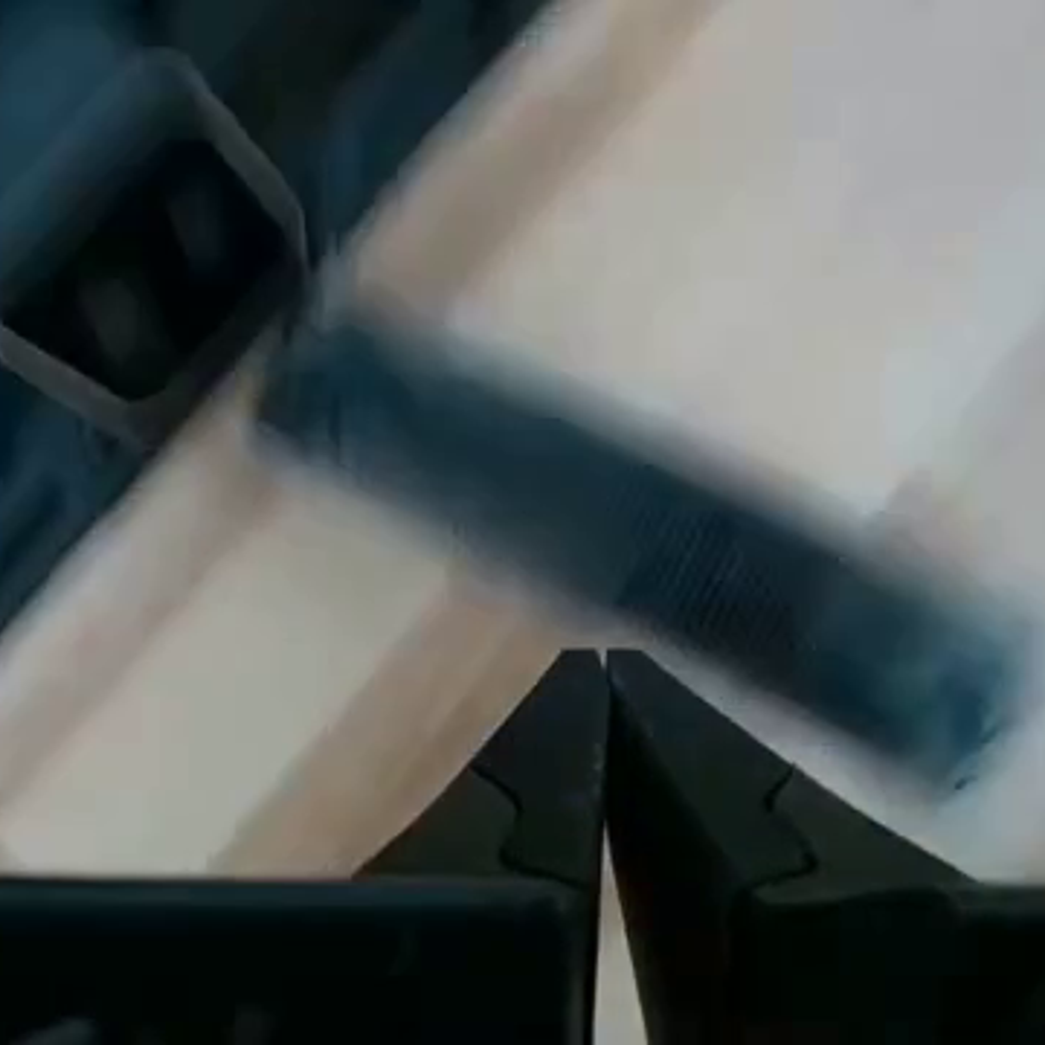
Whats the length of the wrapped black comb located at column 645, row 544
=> 128 mm
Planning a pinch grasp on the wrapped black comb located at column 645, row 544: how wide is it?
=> 24 mm
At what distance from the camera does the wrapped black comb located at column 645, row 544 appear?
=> 146 mm
